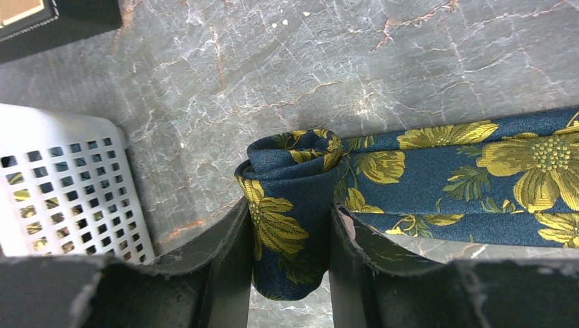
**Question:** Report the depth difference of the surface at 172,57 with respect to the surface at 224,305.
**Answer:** 13.6cm

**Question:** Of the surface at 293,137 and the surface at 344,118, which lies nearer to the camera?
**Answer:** the surface at 293,137

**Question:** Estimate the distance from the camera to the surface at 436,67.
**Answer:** 14.1cm

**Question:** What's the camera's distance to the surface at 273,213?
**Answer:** 11.0cm

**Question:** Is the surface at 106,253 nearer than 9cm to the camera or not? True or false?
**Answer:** false

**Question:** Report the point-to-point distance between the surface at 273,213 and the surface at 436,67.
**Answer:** 10.4cm

